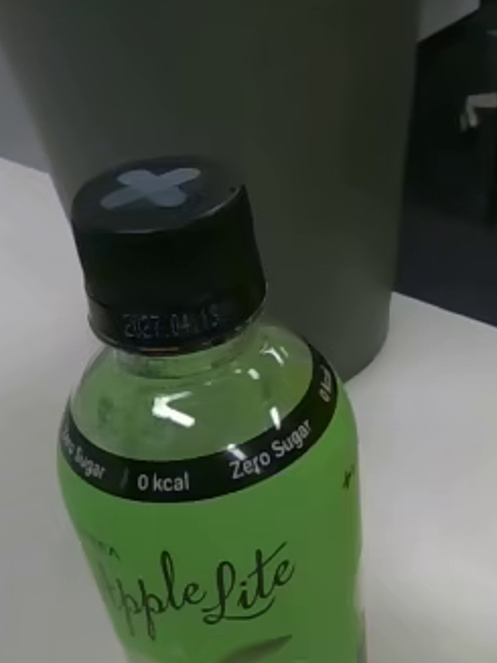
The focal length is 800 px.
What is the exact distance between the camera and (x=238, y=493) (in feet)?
0.453

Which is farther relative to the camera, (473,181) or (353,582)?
(473,181)

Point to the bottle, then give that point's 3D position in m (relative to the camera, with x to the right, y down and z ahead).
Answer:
(214, 544), at (-0.006, 0.038, 0.140)

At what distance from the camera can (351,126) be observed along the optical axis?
333 millimetres

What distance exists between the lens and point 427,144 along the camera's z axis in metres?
2.487

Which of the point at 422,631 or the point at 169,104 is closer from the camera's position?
the point at 422,631

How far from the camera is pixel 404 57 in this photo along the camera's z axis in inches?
13.57

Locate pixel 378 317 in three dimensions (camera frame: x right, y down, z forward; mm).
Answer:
(67, -6, 419)

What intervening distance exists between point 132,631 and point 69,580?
18.2 cm

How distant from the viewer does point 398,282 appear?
1.866 meters

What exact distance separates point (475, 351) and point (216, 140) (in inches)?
7.66

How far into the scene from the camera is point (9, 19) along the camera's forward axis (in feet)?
1.052

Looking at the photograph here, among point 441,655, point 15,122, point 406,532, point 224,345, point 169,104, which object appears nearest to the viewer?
point 224,345

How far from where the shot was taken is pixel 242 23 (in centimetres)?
29.2

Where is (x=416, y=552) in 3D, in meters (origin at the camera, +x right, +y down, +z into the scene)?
(0.070, 0.092, 0.321)

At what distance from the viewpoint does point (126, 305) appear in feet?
0.432

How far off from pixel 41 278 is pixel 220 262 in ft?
1.455

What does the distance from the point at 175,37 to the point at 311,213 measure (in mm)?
91
